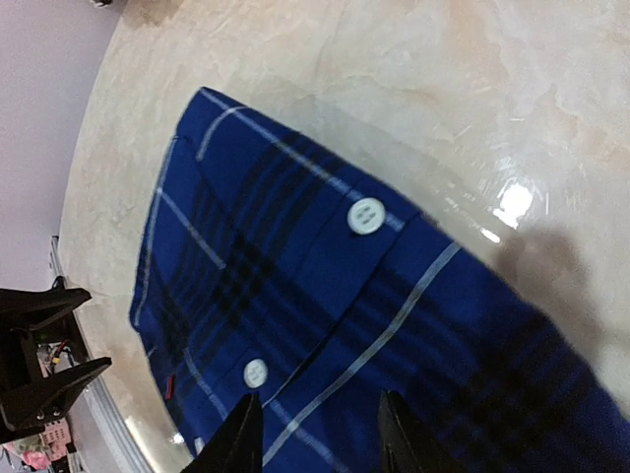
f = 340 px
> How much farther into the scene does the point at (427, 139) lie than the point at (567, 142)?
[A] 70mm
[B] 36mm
[B] 36mm
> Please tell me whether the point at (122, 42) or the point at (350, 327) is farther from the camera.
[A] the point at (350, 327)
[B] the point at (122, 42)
[B] the point at (122, 42)
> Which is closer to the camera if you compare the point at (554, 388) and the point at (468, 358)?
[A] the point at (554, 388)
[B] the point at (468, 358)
[A] the point at (554, 388)
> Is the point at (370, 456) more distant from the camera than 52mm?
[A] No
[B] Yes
[B] Yes
